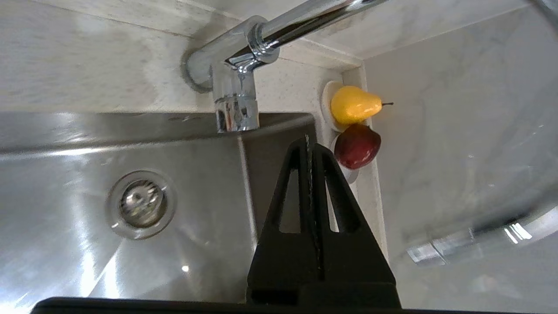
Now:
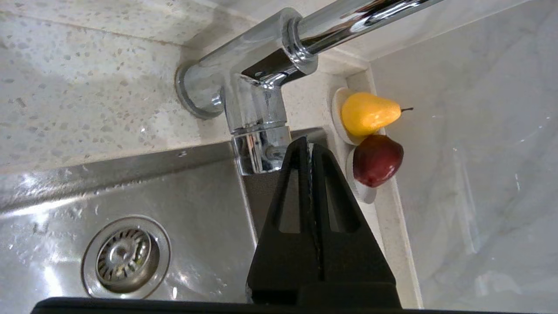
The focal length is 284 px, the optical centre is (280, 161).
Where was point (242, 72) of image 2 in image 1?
[226, 60]
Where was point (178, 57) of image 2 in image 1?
[185, 45]
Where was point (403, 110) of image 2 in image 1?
[383, 104]
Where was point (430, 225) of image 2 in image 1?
[403, 209]
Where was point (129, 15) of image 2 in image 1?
[150, 15]
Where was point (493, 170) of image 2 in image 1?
[459, 164]
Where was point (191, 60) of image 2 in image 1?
[195, 48]
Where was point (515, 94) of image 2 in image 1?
[483, 97]
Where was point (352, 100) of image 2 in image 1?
[340, 92]
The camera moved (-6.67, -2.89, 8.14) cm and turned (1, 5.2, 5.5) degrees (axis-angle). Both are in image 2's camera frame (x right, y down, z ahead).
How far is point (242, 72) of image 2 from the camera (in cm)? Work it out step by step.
Match in image 1: (226, 60)
Lens distortion: small
With the camera's turn undone = (226, 60) rotated by (-1, -5.2, -5.5) degrees = (190, 70)
Parallax in x = 190 − 242 = -52 px
Pixels from centre = 190 − 280 = -90 px
Depth = (focal length × move right − pixels from centre × move ahead) ÷ parallax = (284 × (-6.67) − (-90) × 8.14) ÷ (-52) = (-1894.28 − (-732.6)) ÷ (-52) = -1161.68 ÷ (-52) = 22.3 cm
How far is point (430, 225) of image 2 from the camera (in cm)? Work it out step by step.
Match in image 1: (403, 209)
Lens distortion: small
With the camera's turn undone = (403, 209) rotated by (-1, -5.2, -5.5) degrees = (378, 202)
Parallax in x = 378 − 430 = -52 px
Pixels from centre = 378 − 280 = 98 px
Depth = (focal length × move right − pixels from centre × move ahead) ÷ parallax = (284 × (-6.67) − 98 × 8.14) ÷ (-52) = (-1894.28 − 797.72) ÷ (-52) = -2692 ÷ (-52) = 51.8 cm
